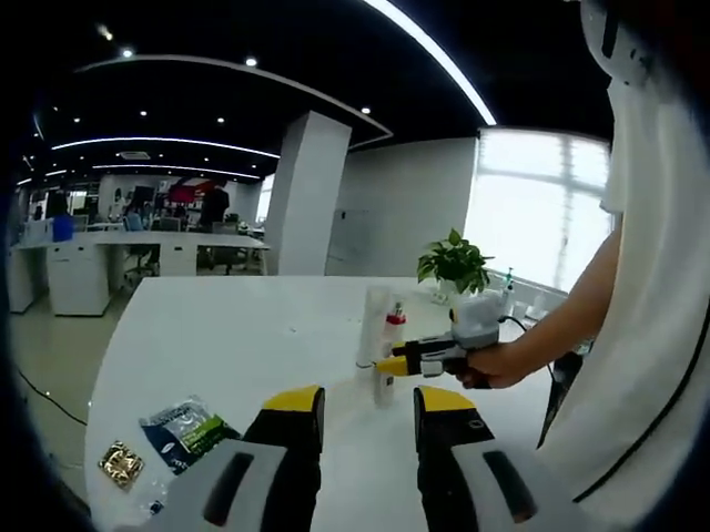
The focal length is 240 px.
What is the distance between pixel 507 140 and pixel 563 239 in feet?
4.434

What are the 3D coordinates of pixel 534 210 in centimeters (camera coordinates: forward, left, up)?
(195.9, -181.4, 76.8)

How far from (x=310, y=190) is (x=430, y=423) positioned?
9.774 ft

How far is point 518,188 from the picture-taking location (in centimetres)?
206.2

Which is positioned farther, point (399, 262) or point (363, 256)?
point (363, 256)

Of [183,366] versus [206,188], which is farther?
[206,188]

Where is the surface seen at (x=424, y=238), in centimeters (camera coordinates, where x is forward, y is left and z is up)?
(289.6, -75.1, 54.2)

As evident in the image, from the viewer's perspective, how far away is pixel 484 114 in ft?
5.669

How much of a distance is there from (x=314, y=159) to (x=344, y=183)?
1.371m

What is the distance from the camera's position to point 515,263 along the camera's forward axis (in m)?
2.147

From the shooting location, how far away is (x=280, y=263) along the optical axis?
8.950 feet

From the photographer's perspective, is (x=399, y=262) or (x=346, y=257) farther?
(x=346, y=257)

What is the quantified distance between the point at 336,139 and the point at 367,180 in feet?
3.252

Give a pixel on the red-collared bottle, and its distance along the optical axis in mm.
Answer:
(393, 321), 429 mm

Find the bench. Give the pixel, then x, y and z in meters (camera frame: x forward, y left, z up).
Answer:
(245, 333), at (0.497, 0.284, -0.123)

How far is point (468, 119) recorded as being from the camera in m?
2.329

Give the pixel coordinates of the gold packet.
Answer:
(120,462)

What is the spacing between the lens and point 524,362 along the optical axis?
25.1 centimetres

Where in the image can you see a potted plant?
[452, 266]

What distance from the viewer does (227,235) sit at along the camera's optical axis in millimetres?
2911

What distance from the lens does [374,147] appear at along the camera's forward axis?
3.473 metres
